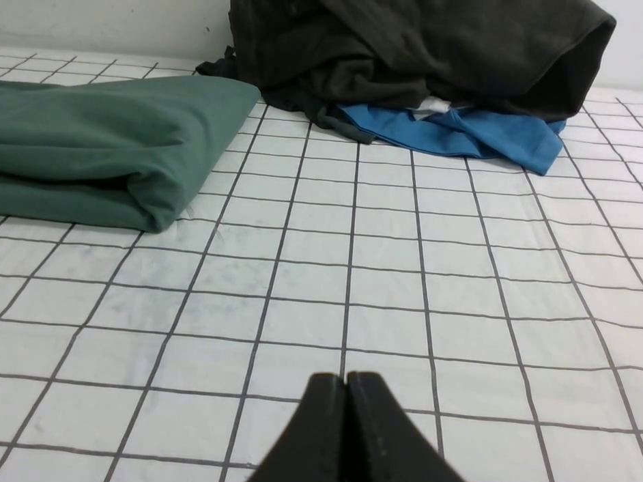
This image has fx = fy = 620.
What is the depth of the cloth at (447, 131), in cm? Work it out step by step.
True size ≈ 19.5 cm
Endpoints: (348, 116), (560, 149)
Apparent size = √((560 - 348)² + (149 - 116)²) = 215 px
Distance from the camera = focal length × true size / apparent size = 620 × 19.5 / 215 = 56.2 cm
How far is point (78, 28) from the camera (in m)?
0.736
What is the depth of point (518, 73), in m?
0.549
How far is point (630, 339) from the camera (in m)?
0.357
